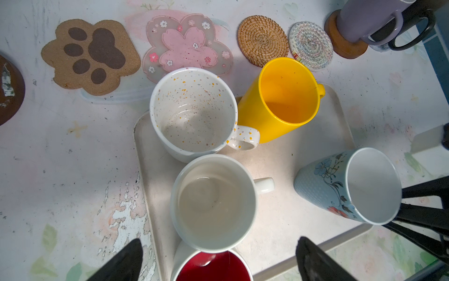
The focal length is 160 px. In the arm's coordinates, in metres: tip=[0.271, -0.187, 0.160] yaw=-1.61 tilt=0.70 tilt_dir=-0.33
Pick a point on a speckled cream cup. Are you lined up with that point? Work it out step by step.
Speckled cream cup: at (193, 109)
Spot straight below the gripper: (197, 205)
Offset right in the picture ≈ -0.009 m
Offset up in the picture ≈ 0.136 m
Picture right, in the arm's axes = (cos(yaw), sin(yaw)) = (cos(-1.61), sin(-1.61)) = (-0.039, -0.999)
Picture up, in the arm's axes = (-sin(yaw), cos(yaw)) = (0.999, -0.039)
Move = offset right × picture right + offset up × picture up = -0.009 × (-0.039, -0.999) + 0.136 × (0.999, -0.039) = (0.136, 0.004) m
Target = tip + move = (0.271, -0.187) + (0.136, 0.004) = (0.407, -0.183) m
Length of the move = √(0.136² + 0.004²) = 0.136 m
Lined up (within 0.02 m)? 0.136 ≥ 0.02, so no
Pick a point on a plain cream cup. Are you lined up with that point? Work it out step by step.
Plain cream cup: at (214, 201)
Spot straight below the gripper: (197, 205)
Offset right in the picture ≈ 0.025 m
Offset up in the picture ≈ 0.004 m
Picture right, in the arm's axes = (cos(yaw), sin(yaw)) = (cos(-1.61), sin(-1.61)) = (-0.039, -0.999)
Picture up, in the arm's axes = (-sin(yaw), cos(yaw)) = (0.999, -0.039)
Move = offset right × picture right + offset up × picture up = 0.025 × (-0.039, -0.999) + 0.004 × (0.999, -0.039) = (0.003, -0.025) m
Target = tip + move = (0.271, -0.187) + (0.003, -0.025) = (0.274, -0.212) m
Length of the move = √(0.003² + (-0.025)²) = 0.025 m
Lined up (within 0.02 m)? 0.025 ≥ 0.02, so no
